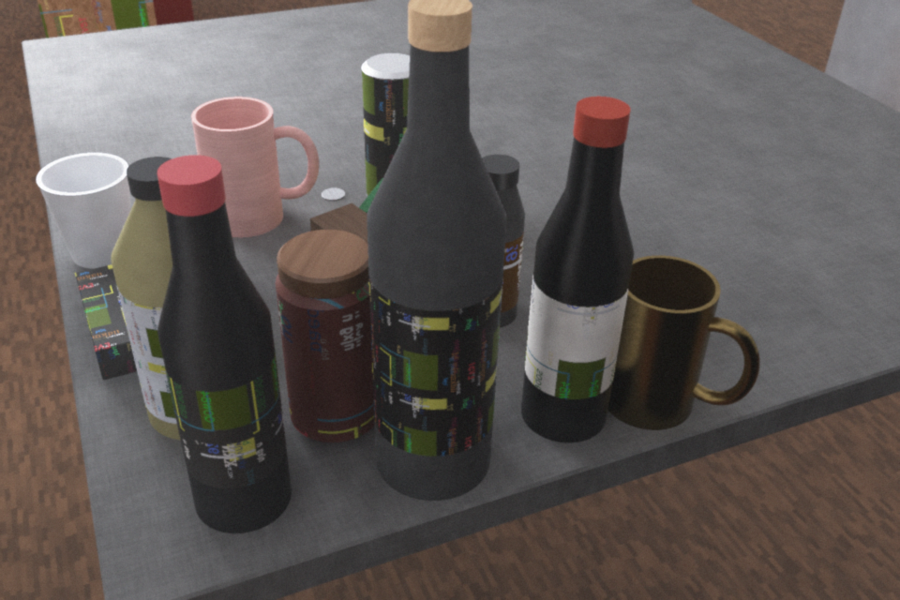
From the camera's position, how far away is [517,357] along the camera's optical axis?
69.0 centimetres

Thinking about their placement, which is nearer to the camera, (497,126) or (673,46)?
(497,126)

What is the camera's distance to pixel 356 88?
3.562 feet

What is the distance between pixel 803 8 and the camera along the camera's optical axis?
156.92 inches

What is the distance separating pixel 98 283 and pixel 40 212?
1976 millimetres

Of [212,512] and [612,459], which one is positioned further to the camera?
[612,459]

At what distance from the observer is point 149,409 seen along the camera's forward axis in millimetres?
610

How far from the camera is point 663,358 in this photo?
1.942ft

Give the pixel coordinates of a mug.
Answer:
(672,344)

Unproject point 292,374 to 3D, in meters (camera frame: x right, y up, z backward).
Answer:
(-0.100, -0.048, -0.583)

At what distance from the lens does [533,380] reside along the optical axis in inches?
23.74

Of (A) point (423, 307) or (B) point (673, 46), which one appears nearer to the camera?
(A) point (423, 307)

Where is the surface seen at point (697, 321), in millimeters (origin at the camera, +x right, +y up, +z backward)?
(156, -13, -577)

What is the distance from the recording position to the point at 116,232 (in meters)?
0.759

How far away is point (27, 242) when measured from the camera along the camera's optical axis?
2.359m

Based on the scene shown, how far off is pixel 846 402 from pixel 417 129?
425 mm

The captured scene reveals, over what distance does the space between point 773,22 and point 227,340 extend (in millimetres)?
3871

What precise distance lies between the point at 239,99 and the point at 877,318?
0.572 metres
